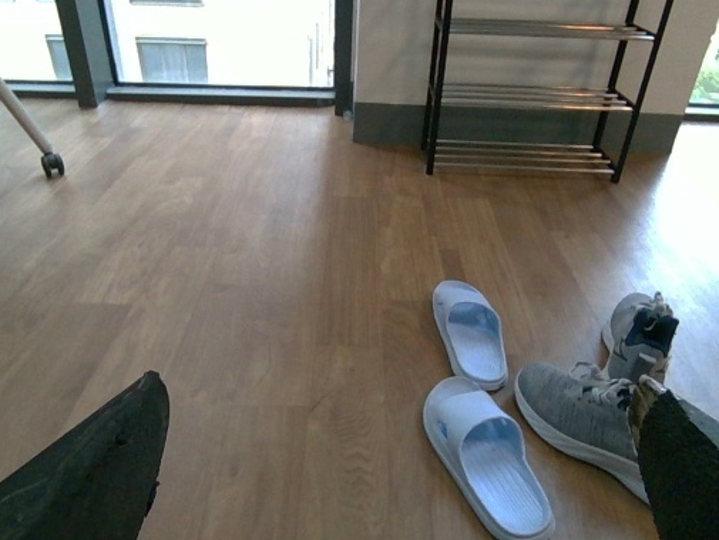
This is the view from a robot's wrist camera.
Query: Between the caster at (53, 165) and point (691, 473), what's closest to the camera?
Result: point (691, 473)
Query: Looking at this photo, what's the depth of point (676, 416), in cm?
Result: 8.7
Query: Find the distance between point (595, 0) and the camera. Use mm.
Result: 1398
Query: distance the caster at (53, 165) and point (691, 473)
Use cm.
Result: 160.4
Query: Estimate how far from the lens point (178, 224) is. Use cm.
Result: 119.8
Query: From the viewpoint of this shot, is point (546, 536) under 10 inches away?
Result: no
